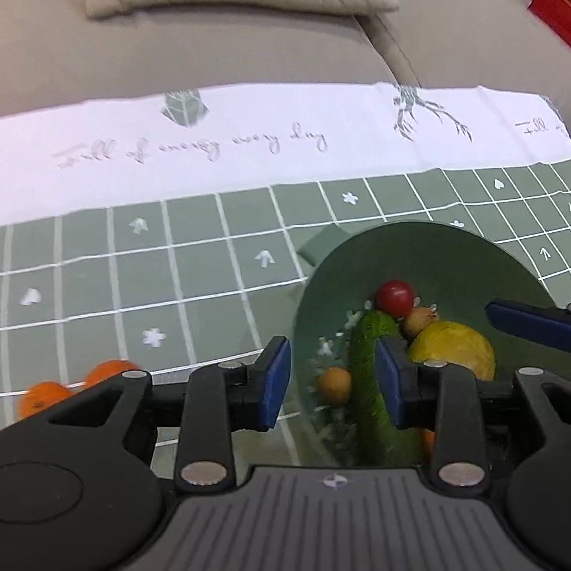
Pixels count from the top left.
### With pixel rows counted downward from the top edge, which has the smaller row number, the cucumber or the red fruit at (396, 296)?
the red fruit

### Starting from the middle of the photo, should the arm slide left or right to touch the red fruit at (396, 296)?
right

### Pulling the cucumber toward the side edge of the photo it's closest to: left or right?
right

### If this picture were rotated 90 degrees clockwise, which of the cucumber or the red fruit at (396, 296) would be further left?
the cucumber

